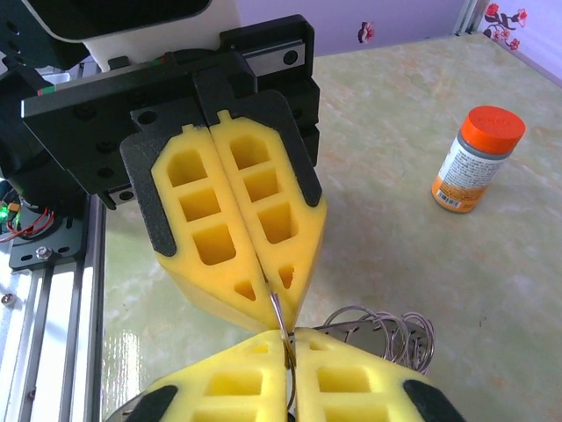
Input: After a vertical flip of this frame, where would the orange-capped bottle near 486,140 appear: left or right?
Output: right
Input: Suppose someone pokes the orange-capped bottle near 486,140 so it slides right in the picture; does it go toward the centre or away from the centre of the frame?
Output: away from the centre
